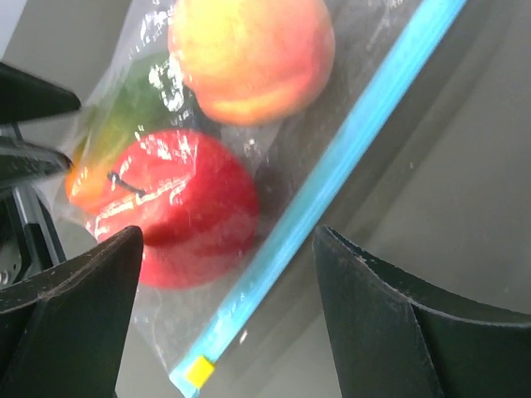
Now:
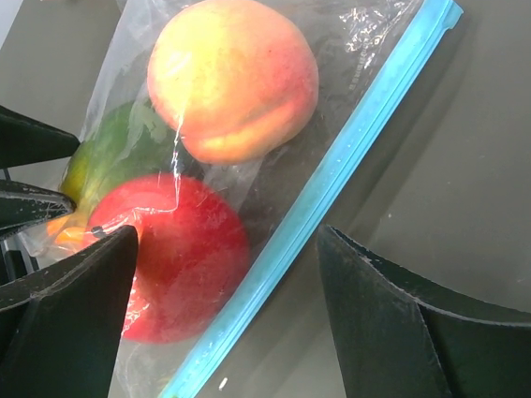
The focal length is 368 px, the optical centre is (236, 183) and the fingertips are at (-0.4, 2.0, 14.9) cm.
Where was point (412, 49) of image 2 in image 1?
[437, 7]
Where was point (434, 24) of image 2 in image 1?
out of view
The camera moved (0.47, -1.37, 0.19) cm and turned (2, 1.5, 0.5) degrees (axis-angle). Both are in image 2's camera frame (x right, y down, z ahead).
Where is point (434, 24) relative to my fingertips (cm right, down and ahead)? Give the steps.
Match in image 1: out of view, so can't triangulate
Depth by eye ~ 14.1 cm
Right of the camera ~ 7.7 cm
Down from the camera ~ -6.2 cm
Offset = (right, down, depth) - fingertips = (7.7, -6.2, 14.1) - (-0.4, 2.0, 14.9) = (8.1, -8.2, -0.8) cm
Would the fingertips close on that exact spot? no
